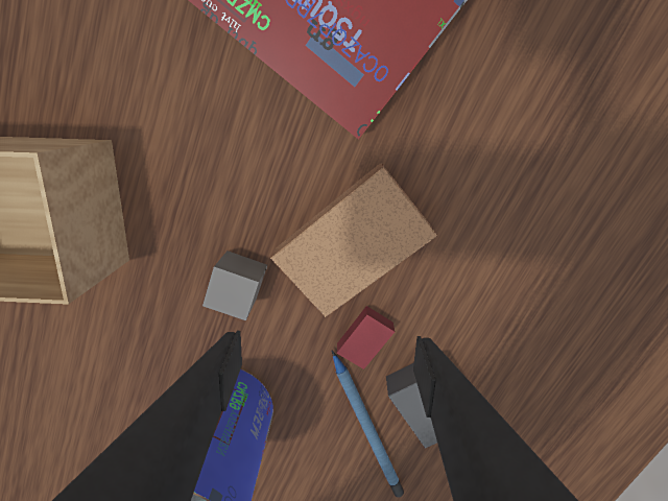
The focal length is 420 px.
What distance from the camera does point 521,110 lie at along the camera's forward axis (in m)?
0.241

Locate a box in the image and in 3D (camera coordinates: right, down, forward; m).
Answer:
[353,241], at (0.012, -0.005, 0.251)

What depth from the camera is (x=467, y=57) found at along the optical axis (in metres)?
0.233

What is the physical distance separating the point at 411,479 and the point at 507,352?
13.5 centimetres

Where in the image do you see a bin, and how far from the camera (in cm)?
(70,216), 22.2 cm

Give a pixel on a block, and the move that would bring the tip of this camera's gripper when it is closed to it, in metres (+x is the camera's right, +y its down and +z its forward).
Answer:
(235,285), offset (-0.058, -0.015, 0.103)

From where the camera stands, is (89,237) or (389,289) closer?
(89,237)

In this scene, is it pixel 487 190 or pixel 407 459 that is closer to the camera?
pixel 487 190

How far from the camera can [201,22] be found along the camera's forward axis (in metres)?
0.233

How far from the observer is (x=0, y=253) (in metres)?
0.283

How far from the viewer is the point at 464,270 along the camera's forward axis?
27.6 centimetres

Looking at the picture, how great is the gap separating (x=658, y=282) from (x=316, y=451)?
0.885 ft

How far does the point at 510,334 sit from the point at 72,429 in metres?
0.345

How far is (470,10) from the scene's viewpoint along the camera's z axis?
0.741ft

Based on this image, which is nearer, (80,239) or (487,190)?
(80,239)

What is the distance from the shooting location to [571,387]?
0.303 meters

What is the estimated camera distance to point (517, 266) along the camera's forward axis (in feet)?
0.898

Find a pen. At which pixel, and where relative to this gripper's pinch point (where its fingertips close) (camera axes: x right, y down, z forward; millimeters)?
[367,426], offset (27, 94, 160)

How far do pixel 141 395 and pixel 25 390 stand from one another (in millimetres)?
91

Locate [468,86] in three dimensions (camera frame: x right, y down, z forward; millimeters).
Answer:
(76, -93, 238)

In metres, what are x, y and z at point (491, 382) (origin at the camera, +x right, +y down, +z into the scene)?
(0.114, 0.095, 0.304)
